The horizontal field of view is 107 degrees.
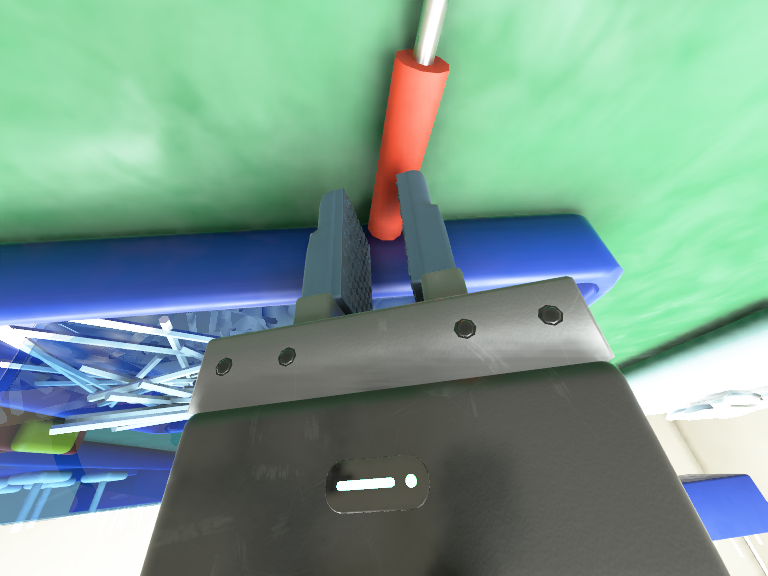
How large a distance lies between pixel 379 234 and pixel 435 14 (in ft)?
0.295

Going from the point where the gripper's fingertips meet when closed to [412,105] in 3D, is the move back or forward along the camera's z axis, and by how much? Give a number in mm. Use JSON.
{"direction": "back", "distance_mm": 26}

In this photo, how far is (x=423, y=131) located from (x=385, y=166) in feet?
0.071

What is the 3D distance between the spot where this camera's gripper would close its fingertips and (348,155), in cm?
3.5

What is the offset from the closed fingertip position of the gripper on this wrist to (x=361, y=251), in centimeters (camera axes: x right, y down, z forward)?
(-0.8, 1.7, -0.4)

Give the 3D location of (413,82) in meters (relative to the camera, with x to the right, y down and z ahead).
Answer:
(0.010, -0.070, 0.096)

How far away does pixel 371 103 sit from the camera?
0.117 m

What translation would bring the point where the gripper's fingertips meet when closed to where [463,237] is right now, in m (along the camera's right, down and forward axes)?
(0.047, 0.003, 0.036)

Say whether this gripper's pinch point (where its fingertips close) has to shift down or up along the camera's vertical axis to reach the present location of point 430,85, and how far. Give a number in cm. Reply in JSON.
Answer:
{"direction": "up", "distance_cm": 3.7}

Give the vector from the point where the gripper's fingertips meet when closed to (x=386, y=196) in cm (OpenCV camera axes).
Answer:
(0.2, -1.1, 0.8)

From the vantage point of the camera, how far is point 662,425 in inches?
65.44

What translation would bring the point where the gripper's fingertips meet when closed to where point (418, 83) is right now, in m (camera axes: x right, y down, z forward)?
(0.013, -0.036, -0.032)

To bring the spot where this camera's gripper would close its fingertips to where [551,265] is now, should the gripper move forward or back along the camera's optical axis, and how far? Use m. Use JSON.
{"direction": "forward", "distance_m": 0.027}

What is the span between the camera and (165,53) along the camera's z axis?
98mm

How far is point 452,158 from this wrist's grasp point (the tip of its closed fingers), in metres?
0.051

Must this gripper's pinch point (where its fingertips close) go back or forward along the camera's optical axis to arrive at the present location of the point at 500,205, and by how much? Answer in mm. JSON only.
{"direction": "forward", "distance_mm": 45}

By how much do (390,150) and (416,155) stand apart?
11mm

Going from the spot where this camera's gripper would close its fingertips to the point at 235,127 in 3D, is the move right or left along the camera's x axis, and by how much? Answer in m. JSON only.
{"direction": "left", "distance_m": 0.062}

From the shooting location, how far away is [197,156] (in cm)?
12.8

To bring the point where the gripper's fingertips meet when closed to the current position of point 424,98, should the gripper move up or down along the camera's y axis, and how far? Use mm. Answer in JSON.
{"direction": "up", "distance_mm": 34}
